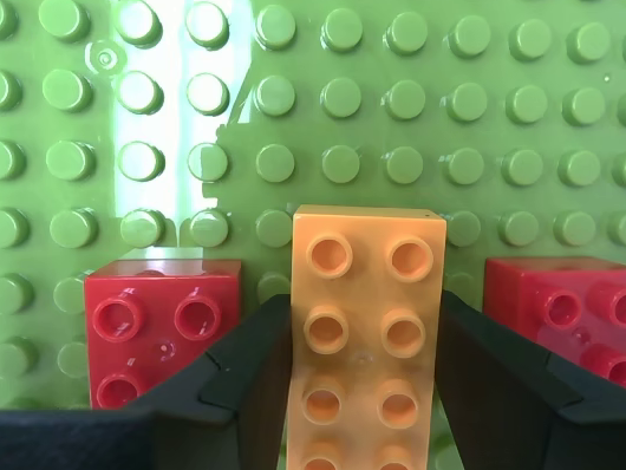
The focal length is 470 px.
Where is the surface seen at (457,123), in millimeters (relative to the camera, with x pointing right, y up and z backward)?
(37, 29, -119)

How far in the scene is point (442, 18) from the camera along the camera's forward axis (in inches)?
4.54

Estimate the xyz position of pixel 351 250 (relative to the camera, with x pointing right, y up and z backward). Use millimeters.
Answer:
(8, -3, -96)

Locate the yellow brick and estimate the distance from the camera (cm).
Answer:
[366,348], 10.2 cm

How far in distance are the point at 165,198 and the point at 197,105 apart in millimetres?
24

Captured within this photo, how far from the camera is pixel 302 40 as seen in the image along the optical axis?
0.114m

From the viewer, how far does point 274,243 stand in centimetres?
11.9

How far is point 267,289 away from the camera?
12.0cm

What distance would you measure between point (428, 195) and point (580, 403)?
0.070 metres

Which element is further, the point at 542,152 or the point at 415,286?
the point at 542,152

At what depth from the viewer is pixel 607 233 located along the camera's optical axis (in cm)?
12.6

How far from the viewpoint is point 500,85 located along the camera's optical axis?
0.119 metres

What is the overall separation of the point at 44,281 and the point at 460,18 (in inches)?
4.86

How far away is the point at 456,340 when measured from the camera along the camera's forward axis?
8.7 cm

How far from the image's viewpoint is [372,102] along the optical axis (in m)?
0.117

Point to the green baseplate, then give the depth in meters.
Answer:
(529,89), 0.117 meters

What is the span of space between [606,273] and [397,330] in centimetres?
5.4
